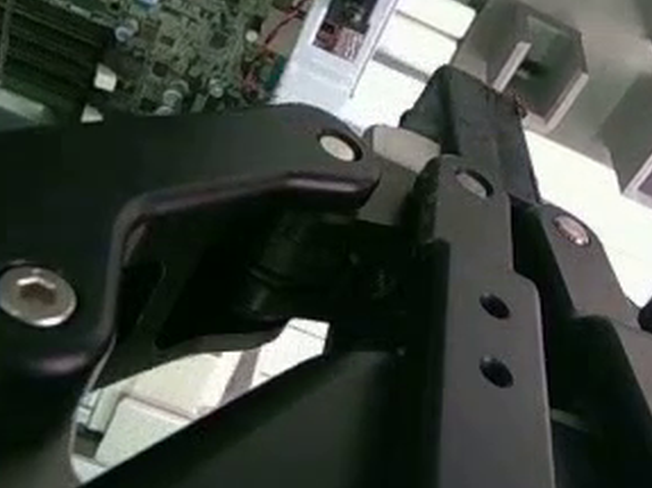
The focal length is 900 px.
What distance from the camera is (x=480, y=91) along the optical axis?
15.6 centimetres

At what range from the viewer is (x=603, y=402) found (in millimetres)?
93

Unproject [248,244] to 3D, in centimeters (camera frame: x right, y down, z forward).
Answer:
(-0.9, 0.0, 10.6)

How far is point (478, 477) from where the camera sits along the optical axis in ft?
0.231

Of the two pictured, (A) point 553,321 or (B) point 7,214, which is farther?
(A) point 553,321

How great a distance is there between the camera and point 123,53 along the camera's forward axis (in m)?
0.367

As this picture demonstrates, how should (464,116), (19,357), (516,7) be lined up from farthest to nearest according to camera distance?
(516,7), (464,116), (19,357)

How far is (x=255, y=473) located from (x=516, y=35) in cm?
28.3

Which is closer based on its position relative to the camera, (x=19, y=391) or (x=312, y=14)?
(x=19, y=391)

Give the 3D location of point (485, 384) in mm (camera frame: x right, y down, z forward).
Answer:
(14, 13, 81)

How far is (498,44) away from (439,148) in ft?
0.760

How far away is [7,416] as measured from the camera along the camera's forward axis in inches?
2.79

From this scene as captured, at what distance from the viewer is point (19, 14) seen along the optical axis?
14.51 inches

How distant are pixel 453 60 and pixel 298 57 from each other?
18.8cm

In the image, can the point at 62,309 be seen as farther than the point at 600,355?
No

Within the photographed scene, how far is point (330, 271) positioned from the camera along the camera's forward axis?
0.364ft

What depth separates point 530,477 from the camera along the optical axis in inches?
2.88

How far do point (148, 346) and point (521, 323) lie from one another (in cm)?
4.0

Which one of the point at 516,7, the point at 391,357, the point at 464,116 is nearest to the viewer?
the point at 391,357

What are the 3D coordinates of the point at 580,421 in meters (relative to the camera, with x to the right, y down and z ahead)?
(0.027, 0.019, 0.095)

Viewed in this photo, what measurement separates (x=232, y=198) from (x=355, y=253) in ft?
0.066

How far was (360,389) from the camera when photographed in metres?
0.086

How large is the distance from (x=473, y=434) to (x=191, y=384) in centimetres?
20.5
